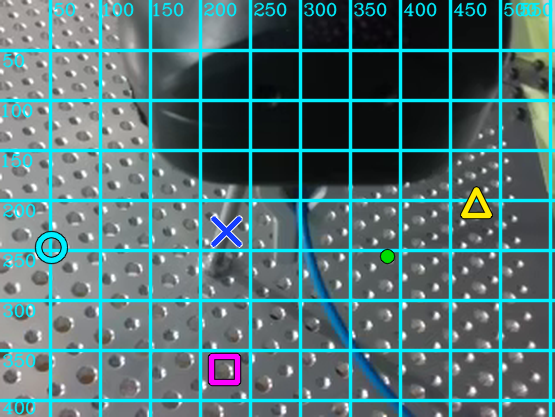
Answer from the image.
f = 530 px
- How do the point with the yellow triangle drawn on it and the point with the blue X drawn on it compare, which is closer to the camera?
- The nearer one is the point with the blue X drawn on it.
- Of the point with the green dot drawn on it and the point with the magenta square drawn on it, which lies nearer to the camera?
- Looks like the point with the magenta square drawn on it.
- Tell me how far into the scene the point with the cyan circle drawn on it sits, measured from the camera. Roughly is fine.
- 27 cm, roughly.
